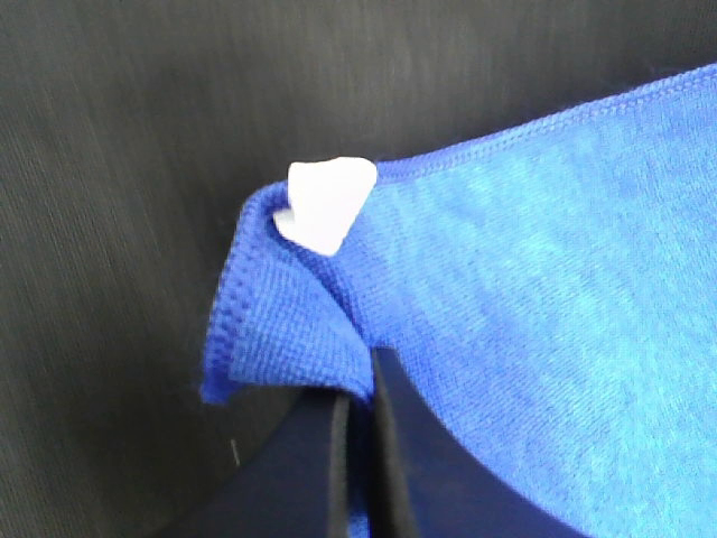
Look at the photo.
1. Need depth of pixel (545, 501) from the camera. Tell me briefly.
That's 16.0 cm.
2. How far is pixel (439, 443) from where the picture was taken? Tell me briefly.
Maybe 8.1 cm.
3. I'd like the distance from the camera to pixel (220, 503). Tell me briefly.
About 6.5 cm from the camera.
